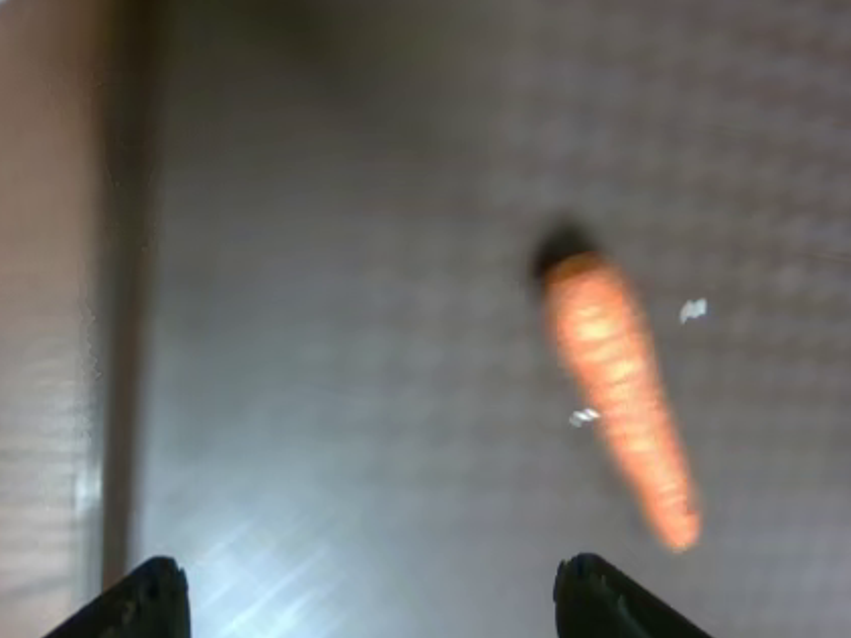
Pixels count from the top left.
Measured only along the gripper's pointing direction, how far away from the fingertips is the carrot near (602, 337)?
A) 11.1 centimeters
B) 18.7 centimeters
C) 31.5 centimeters
-> A
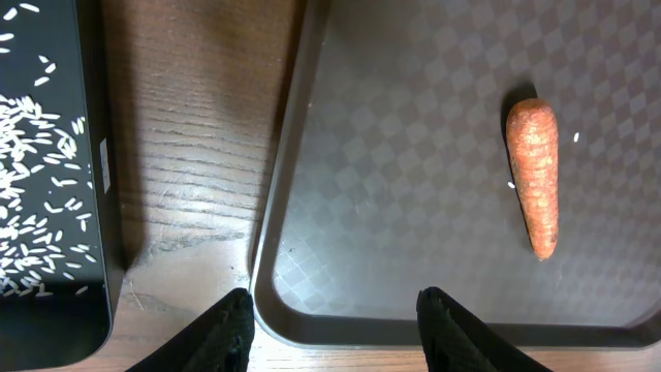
Measured only along the gripper's pointing direction, how far away from the fingertips is the carrot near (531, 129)?
A) 5.2 centimeters
B) 11.5 centimeters
-> B
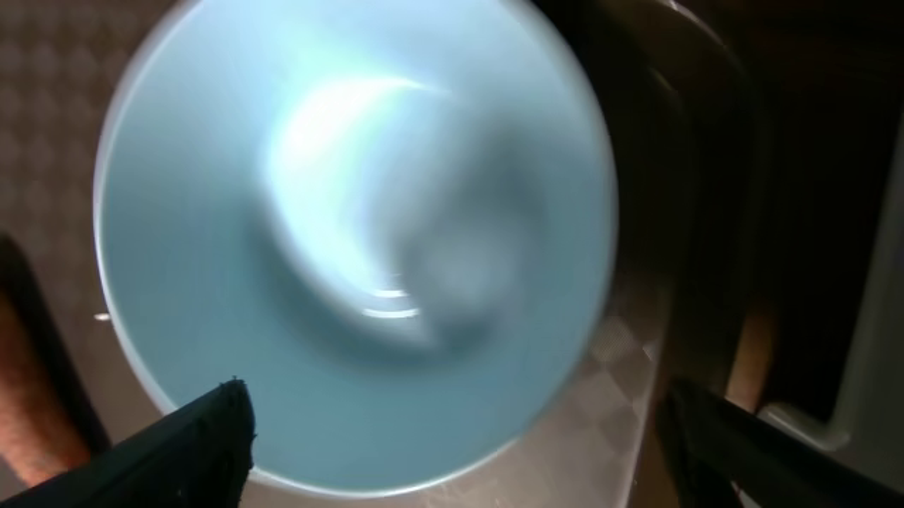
Measured only along the gripper's pointing direction, how far away from the fingertips is the bowl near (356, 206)?
A) 13.7 centimeters
B) 26.2 centimeters
C) 7.1 centimeters
-> C
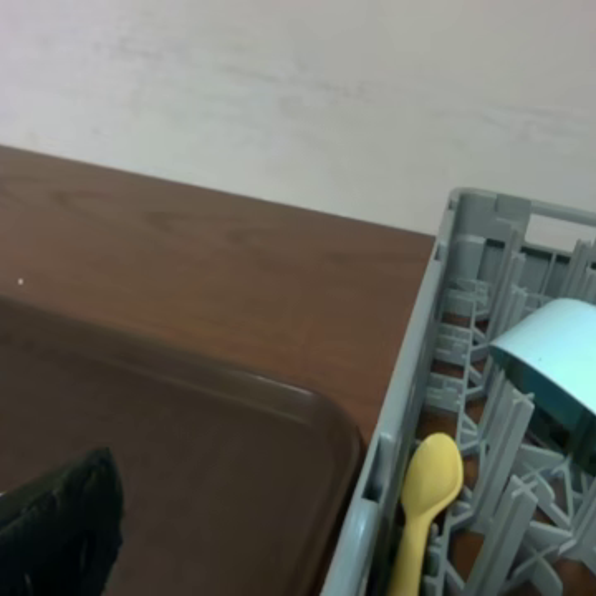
Measured only along the gripper's pointing direction, how far away from the fingertips is the yellow spoon?
A) 9.7 centimeters
B) 14.8 centimeters
C) 6.4 centimeters
-> B
